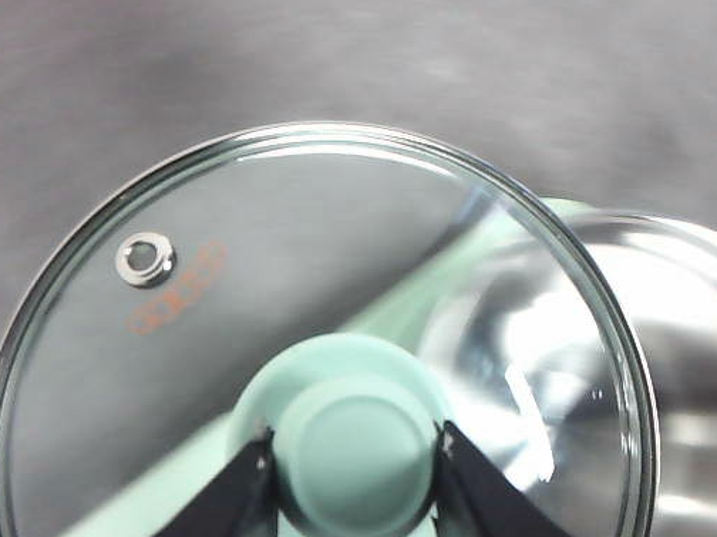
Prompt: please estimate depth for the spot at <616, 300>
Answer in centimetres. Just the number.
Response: 16.2

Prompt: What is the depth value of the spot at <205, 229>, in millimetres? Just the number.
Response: 156

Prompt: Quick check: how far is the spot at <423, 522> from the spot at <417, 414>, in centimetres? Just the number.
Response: 2.0

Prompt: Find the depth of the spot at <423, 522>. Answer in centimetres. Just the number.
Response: 11.4

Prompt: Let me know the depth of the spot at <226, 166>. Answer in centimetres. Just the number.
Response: 15.8

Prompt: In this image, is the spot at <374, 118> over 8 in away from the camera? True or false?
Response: true

